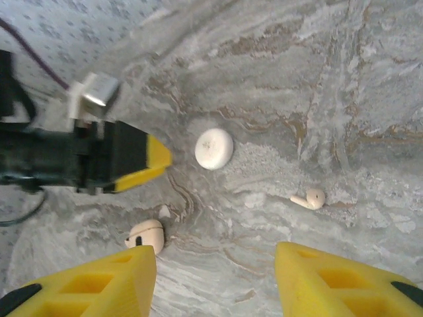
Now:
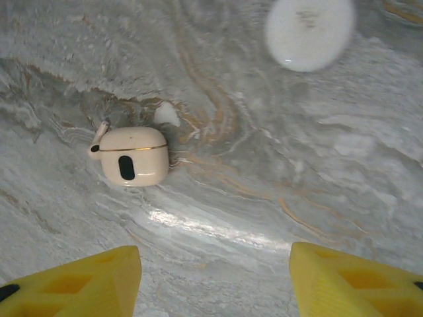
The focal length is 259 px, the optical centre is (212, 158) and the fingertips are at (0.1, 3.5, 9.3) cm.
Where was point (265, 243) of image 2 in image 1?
[221, 288]
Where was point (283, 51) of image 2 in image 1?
[203, 162]
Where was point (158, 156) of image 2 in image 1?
[154, 233]
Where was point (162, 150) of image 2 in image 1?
[158, 230]
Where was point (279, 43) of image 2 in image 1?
[201, 159]
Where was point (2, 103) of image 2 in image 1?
[95, 228]
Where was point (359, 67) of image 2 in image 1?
[245, 158]
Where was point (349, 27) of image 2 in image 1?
[225, 141]
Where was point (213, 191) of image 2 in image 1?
[188, 253]
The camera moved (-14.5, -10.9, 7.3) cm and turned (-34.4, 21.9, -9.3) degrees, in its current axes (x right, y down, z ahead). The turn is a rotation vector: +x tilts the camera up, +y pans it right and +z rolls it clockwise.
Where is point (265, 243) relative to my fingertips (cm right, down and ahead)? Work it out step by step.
In image 1: (221, 288)
Lens distortion: small
With the camera's turn undone = (221, 288) rotated by (34.4, -21.9, 9.3) degrees = (112, 116)
Shift in x = 112 − 265 = -153 px
Pixels from centre = 112 − 212 = -100 px
Depth = (focal length × move right − pixels from centre × move ahead) / shift = (259 × (-14.5) − (-100) × 7.3) / (-153) = (-3755.5 − (-730)) / (-153) = -3025.5 / (-153) = 19.8 cm
Right of the camera = (x − centre x) × depth / focal length = (265 − 212) × 19.8 / 259 = 4.1 cm
Down from the camera = (y − centre y) × depth / focal length = (243 − 158) × 19.8 / 259 = 6.5 cm
Offset = (right, down, depth) − fingertips = (4.1, 6.5, 19.8) − (0.1, 3.5, 9.3) = (4.0, 3.0, 10.5) cm
Between the fingers? no
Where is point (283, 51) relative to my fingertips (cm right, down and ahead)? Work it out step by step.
In image 1: (203, 162)
Lens distortion: small
With the camera's turn undone = (203, 162) rotated by (34.4, -21.9, 9.3) degrees = (95, -37)
Shift in x = 95 − 283 = -188 px
Pixels from centre = 95 − 212 = -117 px
Depth = (focal length × move right − pixels from centre × move ahead) / shift = (259 × (-14.5) − (-117) × 7.3) / (-188) = (-3755.5 − (-854.1)) / (-188) = -2901.4 / (-188) = 15.4 cm
Right of the camera = (x − centre x) × depth / focal length = (283 − 212) × 15.4 / 259 = 4.2 cm
Down from the camera = (y − centre y) × depth / focal length = (51 − 158) × 15.4 / 259 = -6.4 cm
Offset = (right, down, depth) − fingertips = (4.2, -6.4, 15.4) − (0.1, 3.5, 9.3) = (4.1, -9.9, 6.1) cm
Between the fingers? no
